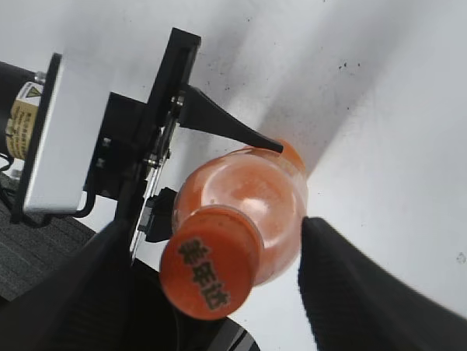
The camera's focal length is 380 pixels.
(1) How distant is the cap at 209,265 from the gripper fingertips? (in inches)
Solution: 0.3 in
